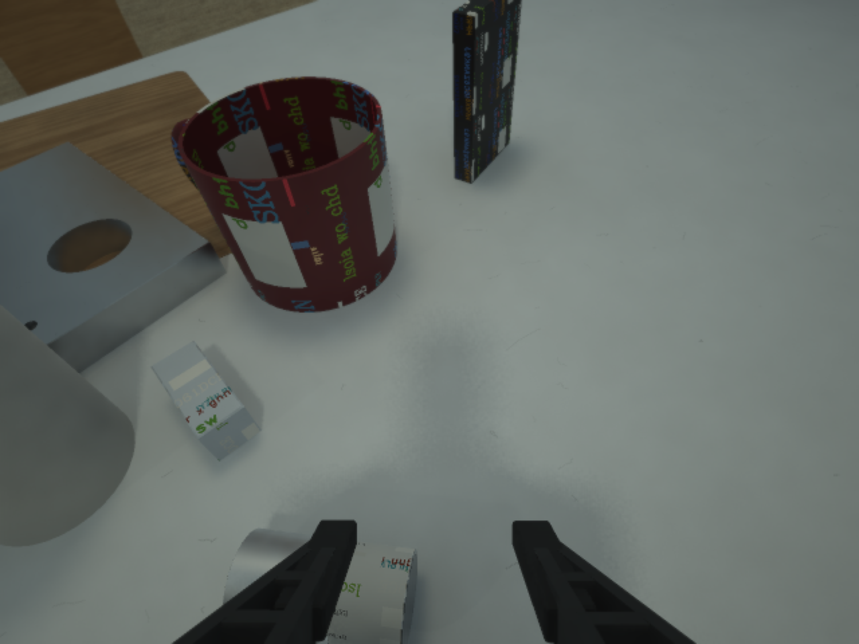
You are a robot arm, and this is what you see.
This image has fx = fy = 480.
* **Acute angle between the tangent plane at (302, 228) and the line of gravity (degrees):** 1
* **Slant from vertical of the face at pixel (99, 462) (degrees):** 0
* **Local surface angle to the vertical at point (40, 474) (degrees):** 0
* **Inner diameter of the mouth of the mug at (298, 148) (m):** 0.096
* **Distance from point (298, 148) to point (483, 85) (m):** 0.124
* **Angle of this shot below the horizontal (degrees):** 51
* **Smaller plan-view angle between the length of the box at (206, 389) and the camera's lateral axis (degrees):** 47
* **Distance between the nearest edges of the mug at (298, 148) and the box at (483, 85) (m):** 0.067
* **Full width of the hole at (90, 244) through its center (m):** 0.048
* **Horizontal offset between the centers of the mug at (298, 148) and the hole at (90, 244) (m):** 0.133
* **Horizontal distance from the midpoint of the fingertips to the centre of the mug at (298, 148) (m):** 0.205
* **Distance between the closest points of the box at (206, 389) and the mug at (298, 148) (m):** 0.048
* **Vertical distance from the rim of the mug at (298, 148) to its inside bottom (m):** 0.081
